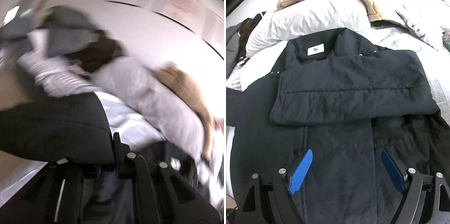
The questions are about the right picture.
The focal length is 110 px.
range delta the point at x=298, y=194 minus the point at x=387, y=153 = 4.3 cm.
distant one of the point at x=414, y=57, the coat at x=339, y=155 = The point at x=414, y=57.
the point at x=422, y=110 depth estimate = 15.7 cm.
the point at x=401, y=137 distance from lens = 16.4 cm.
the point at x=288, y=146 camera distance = 18.7 cm.
